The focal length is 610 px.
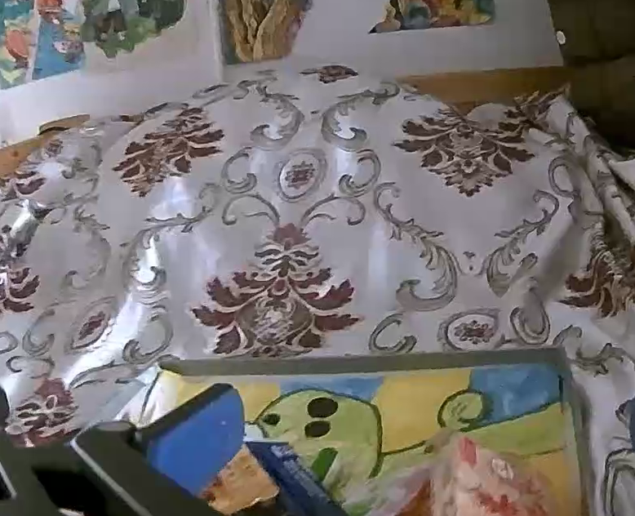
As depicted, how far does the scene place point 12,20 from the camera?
3.720 ft

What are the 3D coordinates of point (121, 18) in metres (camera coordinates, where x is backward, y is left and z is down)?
(-1.106, 0.411, -0.467)

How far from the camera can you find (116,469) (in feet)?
0.259

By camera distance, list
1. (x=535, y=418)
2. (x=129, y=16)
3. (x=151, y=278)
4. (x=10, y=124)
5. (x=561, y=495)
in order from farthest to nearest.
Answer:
(x=10, y=124)
(x=129, y=16)
(x=151, y=278)
(x=535, y=418)
(x=561, y=495)

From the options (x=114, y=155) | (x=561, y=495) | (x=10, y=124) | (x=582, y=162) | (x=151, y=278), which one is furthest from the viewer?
(x=10, y=124)

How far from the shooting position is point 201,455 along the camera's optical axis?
110 millimetres

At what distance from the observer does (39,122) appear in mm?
1197

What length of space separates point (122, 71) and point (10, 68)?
294 mm

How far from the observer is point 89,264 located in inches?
25.41

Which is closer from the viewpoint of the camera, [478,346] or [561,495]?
[561,495]

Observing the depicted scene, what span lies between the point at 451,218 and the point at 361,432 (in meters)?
0.283

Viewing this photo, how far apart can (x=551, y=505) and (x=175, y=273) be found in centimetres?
44.0

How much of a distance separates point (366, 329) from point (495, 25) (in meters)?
0.740

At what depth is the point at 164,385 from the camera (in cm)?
49.9

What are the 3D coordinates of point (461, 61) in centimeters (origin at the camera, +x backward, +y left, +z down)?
(-105.9, -25.8, -36.5)

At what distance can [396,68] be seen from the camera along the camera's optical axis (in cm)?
107.8

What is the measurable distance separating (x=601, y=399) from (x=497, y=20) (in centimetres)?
87.3

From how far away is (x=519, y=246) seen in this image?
22.87 inches

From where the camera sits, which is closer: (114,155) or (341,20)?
(114,155)

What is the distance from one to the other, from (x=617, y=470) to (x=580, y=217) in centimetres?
35.9

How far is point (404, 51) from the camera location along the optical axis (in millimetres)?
1067

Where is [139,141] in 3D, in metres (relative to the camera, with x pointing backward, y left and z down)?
(-0.799, 0.248, -0.155)

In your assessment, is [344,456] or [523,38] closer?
[344,456]
